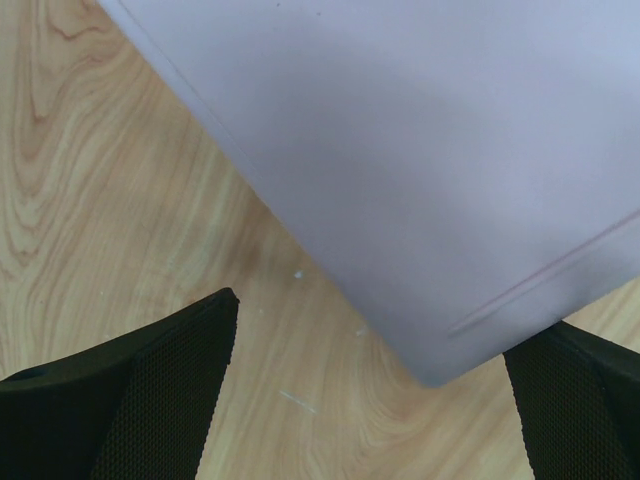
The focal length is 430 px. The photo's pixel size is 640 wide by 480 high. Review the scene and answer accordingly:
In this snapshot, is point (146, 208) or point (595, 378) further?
point (146, 208)

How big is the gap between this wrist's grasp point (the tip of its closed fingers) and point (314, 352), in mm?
76

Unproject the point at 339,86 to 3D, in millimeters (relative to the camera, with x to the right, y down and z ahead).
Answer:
(5, -34, 96)

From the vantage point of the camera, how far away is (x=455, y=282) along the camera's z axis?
9.9cm

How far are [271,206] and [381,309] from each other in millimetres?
37

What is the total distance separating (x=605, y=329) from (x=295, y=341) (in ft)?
0.47

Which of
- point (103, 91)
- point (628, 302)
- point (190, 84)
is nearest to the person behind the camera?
point (190, 84)

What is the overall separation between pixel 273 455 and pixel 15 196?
7.34 inches

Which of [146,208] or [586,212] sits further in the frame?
[146,208]

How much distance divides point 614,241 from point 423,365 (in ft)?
0.17

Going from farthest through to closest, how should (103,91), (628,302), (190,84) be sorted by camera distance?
1. (103,91)
2. (628,302)
3. (190,84)

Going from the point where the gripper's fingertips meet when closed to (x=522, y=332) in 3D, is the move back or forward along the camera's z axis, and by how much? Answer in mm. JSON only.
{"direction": "back", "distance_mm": 50}

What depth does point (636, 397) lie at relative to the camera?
66 millimetres

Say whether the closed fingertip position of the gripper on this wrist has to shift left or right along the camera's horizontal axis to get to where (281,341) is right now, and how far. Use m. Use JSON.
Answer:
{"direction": "left", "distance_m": 0.034}

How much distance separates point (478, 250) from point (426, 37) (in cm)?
4.8

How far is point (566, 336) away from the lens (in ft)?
0.31

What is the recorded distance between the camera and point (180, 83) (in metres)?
0.10

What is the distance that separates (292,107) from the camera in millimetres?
100

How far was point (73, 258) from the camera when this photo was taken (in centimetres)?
23.0

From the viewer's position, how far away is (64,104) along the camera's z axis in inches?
8.07

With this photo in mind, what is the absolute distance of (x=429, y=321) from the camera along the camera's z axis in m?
0.10

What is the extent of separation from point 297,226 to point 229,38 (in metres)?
0.04

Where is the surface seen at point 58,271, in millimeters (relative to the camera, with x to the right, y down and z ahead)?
(-132, 16, 234)

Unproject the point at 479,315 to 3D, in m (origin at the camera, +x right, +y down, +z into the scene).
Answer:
(0.038, 0.018, 0.100)

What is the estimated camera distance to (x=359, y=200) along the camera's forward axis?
101 mm

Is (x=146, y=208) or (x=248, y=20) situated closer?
(x=248, y=20)

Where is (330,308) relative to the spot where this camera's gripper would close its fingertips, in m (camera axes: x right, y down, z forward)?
(-0.010, 0.012, 0.056)
